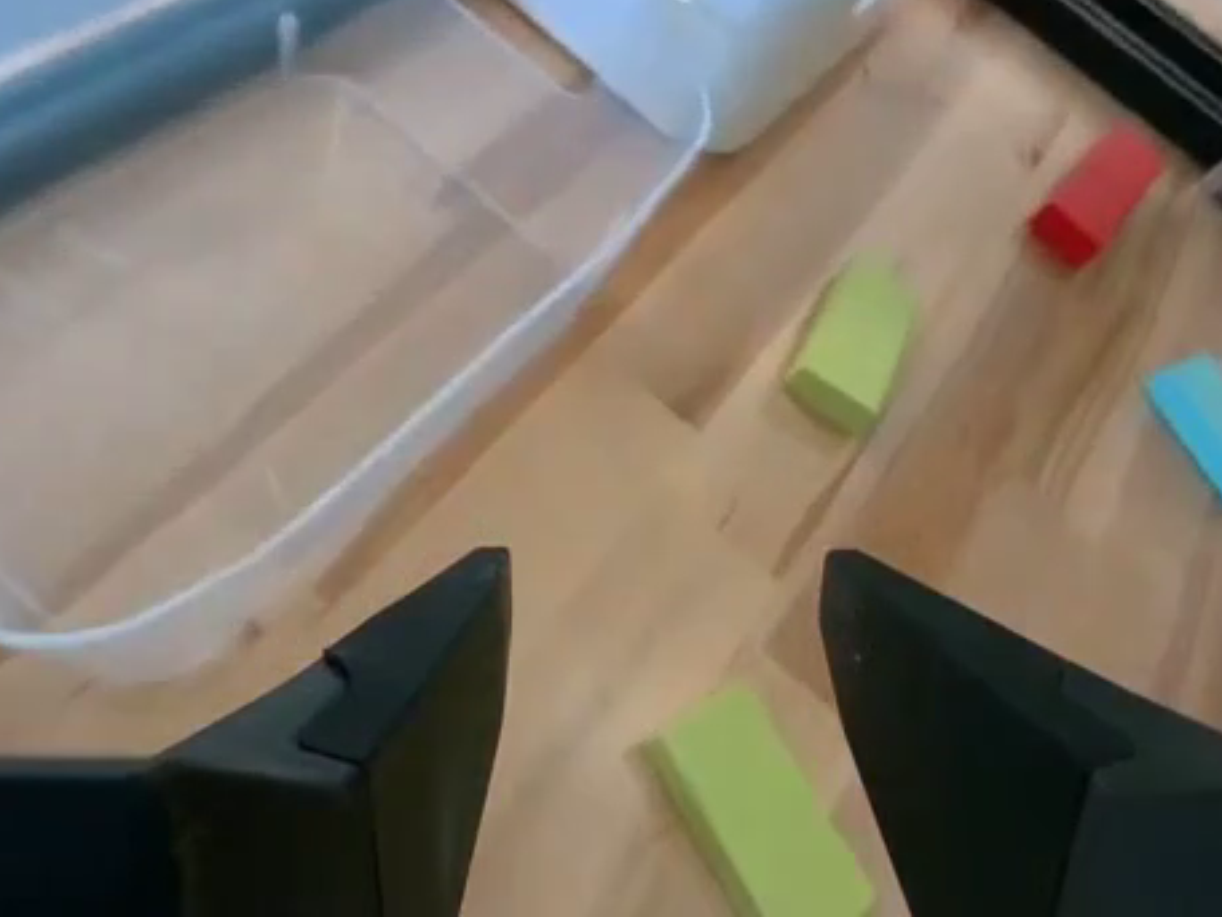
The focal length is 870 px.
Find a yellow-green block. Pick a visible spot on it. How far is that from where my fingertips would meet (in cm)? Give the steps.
Where the fingertips would meet: pixel (683, 594), depth: about 11.0 cm
Yellow-green block: pixel (746, 797), depth: about 20.9 cm
Ahead = object depth - fingertip depth = 20.9 - 11.0 = 9.9 cm
Right of the fingertips: about 2.4 cm
Down from the fingertips: about 6.7 cm
Distance = sqrt(ahead^2 + right^2 + down^2) = sqrt(9.9^2 + 2.4^2 + 6.7^2) = 12.2 cm
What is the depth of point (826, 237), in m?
0.321
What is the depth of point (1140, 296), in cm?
36.6
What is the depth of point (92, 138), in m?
0.236
